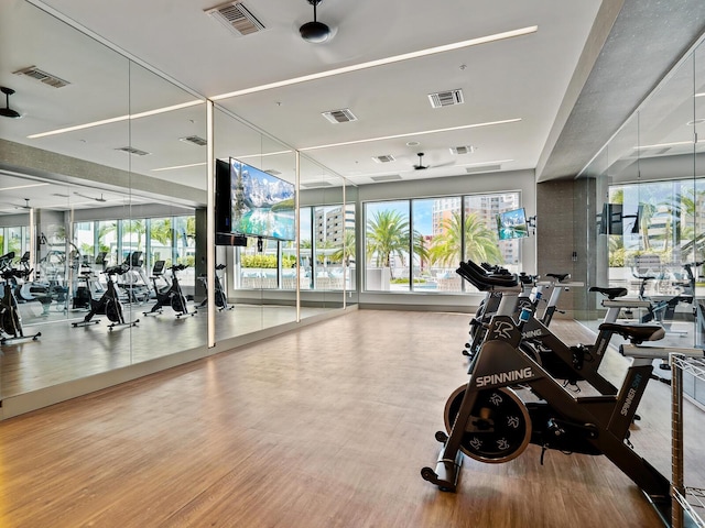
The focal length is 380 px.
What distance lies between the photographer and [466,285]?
9977 millimetres

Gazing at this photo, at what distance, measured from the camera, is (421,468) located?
231cm

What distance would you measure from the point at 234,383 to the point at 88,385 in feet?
4.47

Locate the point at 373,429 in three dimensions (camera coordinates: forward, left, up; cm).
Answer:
(286, -16, -125)

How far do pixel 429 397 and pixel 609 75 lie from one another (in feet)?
11.9

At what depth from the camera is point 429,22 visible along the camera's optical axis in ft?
11.8

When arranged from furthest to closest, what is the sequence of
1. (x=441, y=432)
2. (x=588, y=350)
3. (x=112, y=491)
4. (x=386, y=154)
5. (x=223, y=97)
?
(x=386, y=154) > (x=223, y=97) > (x=588, y=350) > (x=441, y=432) > (x=112, y=491)

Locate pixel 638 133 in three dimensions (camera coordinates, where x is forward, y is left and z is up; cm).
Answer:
(466, -351, 160)

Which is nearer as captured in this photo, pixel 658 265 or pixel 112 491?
pixel 112 491

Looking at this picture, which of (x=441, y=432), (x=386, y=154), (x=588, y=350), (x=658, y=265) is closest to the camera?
(x=441, y=432)

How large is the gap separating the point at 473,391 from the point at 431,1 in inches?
126

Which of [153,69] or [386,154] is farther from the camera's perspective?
[386,154]

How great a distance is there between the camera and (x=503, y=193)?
973 centimetres

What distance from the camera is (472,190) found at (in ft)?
32.7

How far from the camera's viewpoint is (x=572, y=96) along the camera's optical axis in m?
4.55

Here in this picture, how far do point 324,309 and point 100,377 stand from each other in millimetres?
5336

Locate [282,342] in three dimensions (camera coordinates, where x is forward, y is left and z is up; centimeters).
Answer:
(614, 113, -128)

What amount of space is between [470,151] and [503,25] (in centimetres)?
420

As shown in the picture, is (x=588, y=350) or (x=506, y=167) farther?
(x=506, y=167)

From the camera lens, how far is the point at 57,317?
3.71 metres

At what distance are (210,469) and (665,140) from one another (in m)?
5.15

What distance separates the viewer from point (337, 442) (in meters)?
2.65

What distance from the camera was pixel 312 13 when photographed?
343cm
